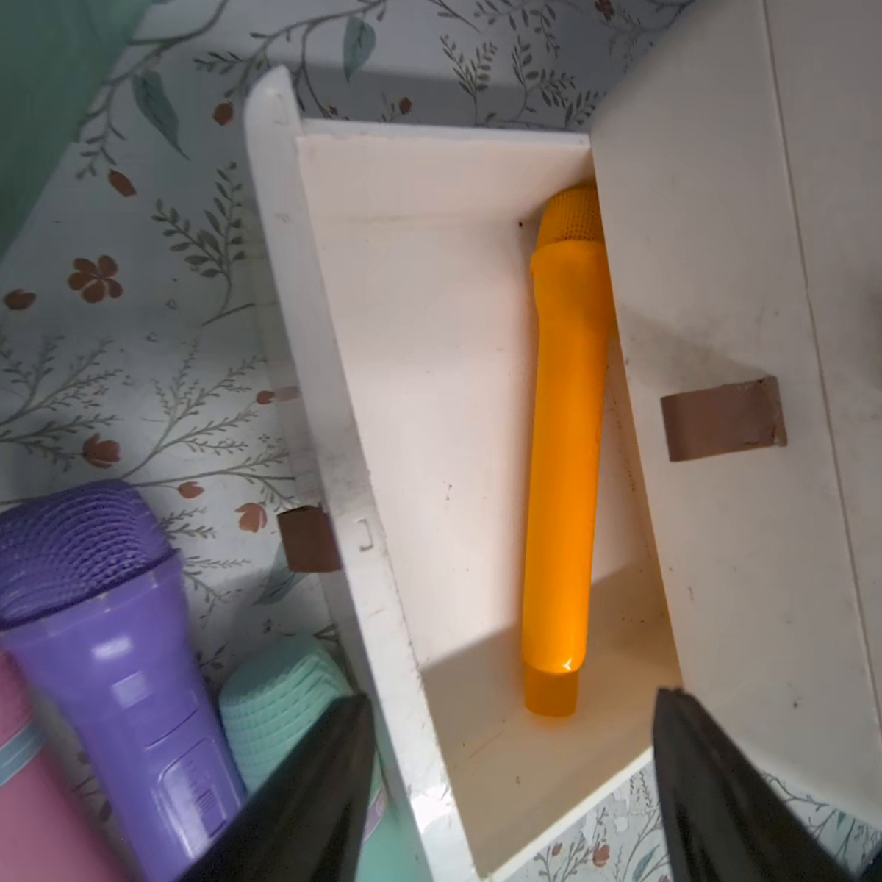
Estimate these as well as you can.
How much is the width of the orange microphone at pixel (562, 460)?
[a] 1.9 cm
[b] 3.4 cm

b

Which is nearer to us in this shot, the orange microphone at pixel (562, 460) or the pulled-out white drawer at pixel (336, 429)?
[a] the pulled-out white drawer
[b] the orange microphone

a

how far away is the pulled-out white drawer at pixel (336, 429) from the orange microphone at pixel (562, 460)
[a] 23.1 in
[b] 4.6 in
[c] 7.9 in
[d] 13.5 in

b

